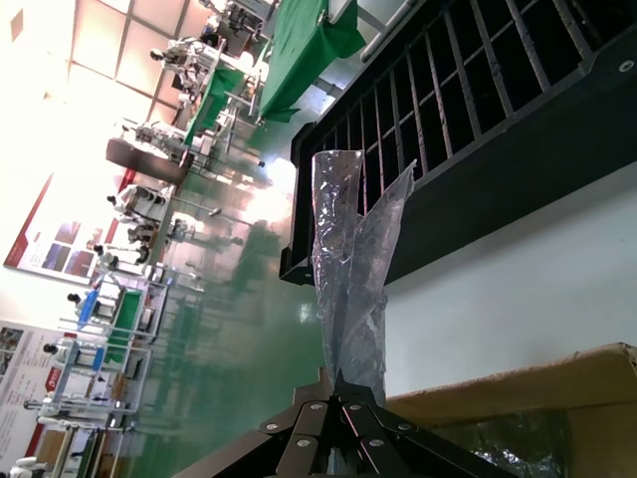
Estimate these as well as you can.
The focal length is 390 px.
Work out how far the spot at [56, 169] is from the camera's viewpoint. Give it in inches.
266.5

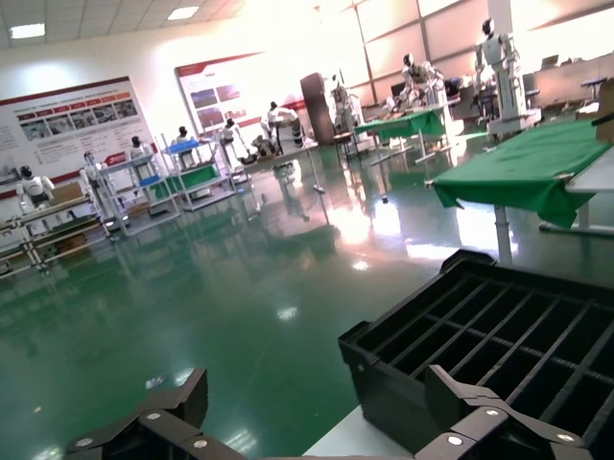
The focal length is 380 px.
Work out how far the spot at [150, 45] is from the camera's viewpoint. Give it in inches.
254.1

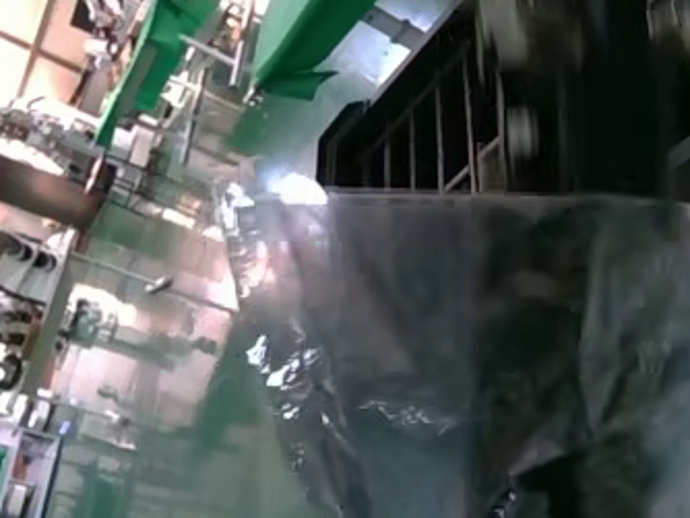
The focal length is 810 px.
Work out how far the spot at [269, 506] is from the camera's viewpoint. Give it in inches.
111.4

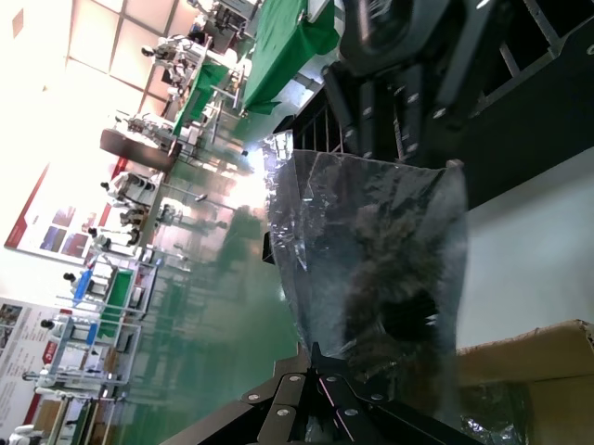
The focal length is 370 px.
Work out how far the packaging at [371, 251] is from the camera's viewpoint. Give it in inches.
6.6

